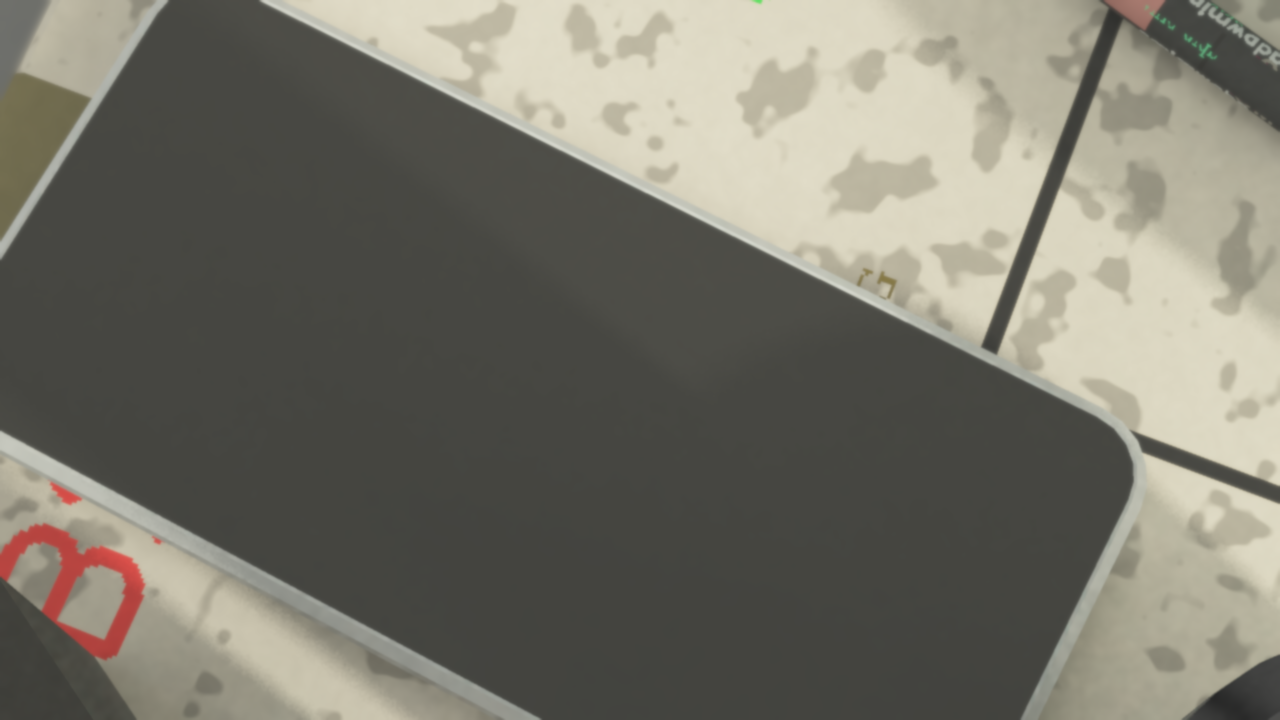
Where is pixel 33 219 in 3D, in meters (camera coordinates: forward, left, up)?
(0.350, 0.082, 0.019)

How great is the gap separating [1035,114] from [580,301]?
71 mm

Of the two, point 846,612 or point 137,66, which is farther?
point 137,66

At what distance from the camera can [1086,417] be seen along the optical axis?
0.34m

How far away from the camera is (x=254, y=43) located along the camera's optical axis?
35.7 centimetres

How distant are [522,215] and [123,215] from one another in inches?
2.13

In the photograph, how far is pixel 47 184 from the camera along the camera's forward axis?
352 mm

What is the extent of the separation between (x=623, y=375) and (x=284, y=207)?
0.05 meters

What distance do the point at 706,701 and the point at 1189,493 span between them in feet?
0.24

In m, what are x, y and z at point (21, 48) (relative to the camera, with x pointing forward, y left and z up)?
(1.334, 0.319, 0.161)

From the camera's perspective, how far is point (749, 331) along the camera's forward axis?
0.34 m

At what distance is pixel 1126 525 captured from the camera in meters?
0.34

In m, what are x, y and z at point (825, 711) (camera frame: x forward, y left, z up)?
(0.330, -0.024, -0.045)

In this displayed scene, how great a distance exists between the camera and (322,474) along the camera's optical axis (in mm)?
340

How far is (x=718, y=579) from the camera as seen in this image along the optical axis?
0.34 meters

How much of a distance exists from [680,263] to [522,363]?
25 mm

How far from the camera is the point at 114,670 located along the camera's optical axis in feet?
1.12

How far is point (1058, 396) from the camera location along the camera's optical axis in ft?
1.12

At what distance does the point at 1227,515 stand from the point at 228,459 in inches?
5.23
